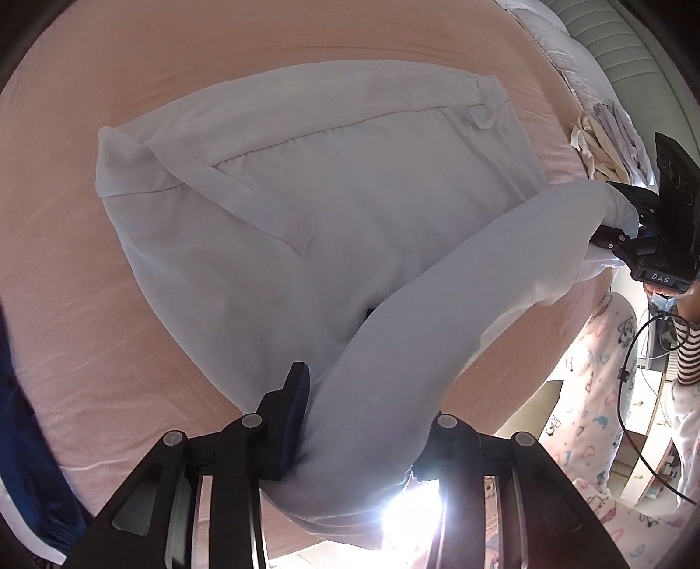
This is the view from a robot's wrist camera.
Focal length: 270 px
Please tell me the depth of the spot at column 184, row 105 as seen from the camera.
around 11.0 centimetres

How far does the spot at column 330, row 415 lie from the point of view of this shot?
around 8.8 centimetres

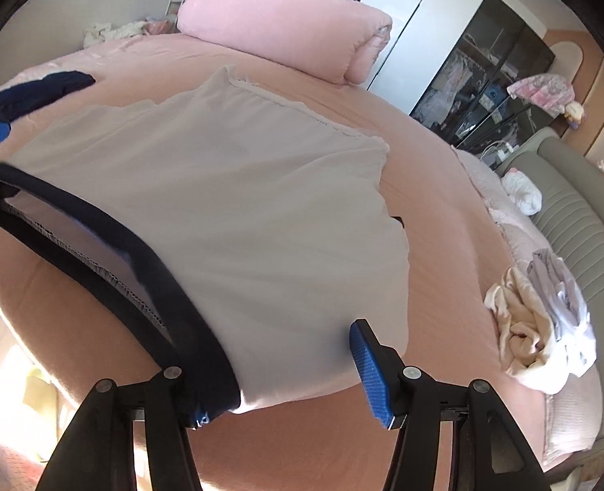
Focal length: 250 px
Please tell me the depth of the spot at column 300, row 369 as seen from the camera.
around 10.8 centimetres

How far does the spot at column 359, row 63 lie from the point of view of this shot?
around 75.2 centimetres

